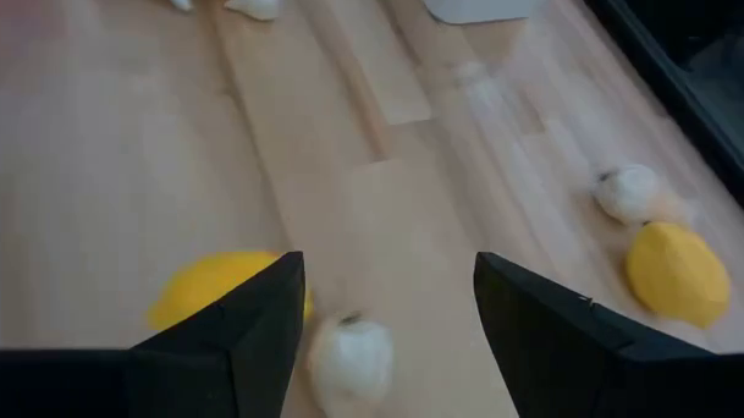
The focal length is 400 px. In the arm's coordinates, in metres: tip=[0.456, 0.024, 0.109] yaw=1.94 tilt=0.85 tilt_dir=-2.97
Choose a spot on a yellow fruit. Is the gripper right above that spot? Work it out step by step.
Yellow fruit: at (677, 275)
Where the gripper would land: (340, 321)
Offset right in the image ~ 0.213 m
Offset up in the image ~ 0.037 m
Image right, in the arm's axes = (cos(yaw), sin(yaw)) = (cos(1.94), sin(1.94)) = (-0.361, 0.933)
Image up, in the arm's axes = (-sin(yaw), cos(yaw)) = (-0.933, -0.361)
Move = offset right * image right + offset up * image up = 0.213 * (-0.361, 0.933) + 0.037 * (-0.933, -0.361) = (-0.111, 0.185) m
Target = tip + move = (0.456, 0.024) + (-0.111, 0.185) = (0.345, 0.209) m
Length of the move = sqrt((-0.111)**2 + 0.185**2) = 0.216 m
Lined up (within 0.02 m)? 0.216 >= 0.02, so no
